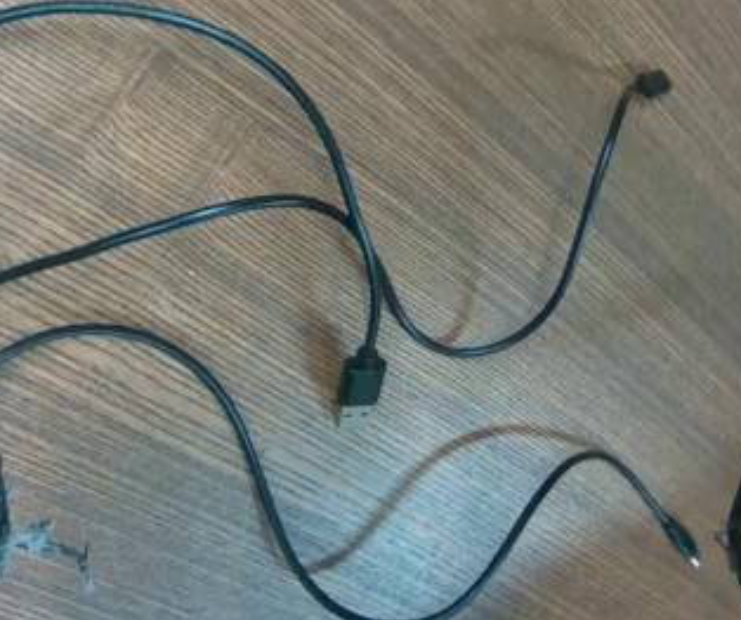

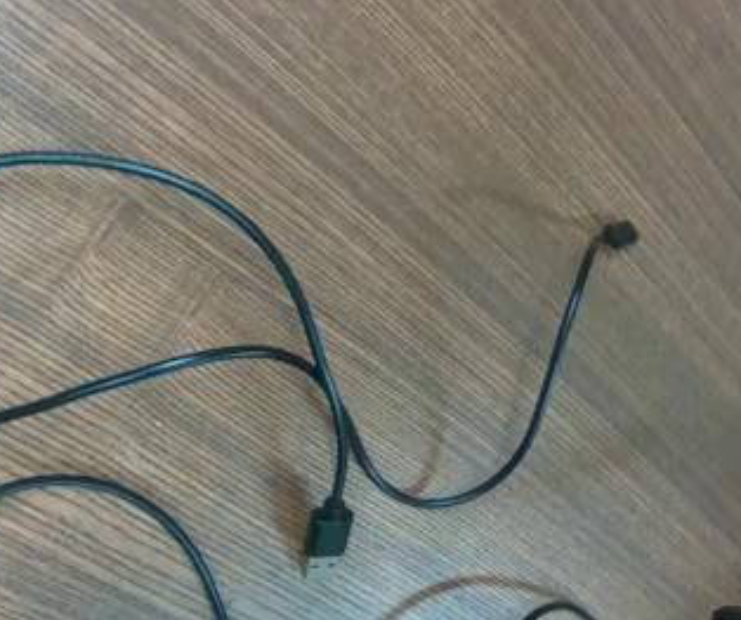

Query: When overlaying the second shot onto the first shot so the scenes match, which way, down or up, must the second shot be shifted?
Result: Up
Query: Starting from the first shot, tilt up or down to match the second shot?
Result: Up
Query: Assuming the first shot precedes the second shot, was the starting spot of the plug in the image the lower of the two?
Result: No
